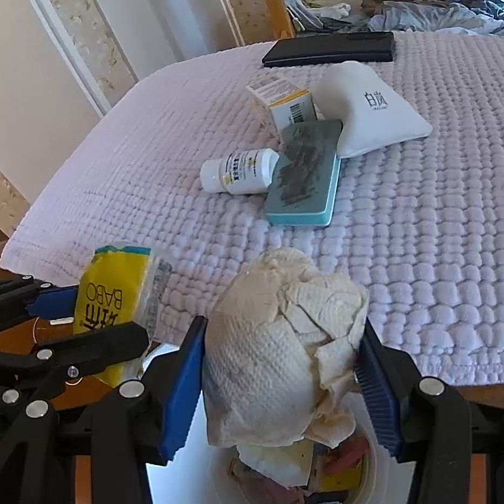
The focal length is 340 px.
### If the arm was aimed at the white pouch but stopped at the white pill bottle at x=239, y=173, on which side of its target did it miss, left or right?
left

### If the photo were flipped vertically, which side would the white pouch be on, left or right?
right

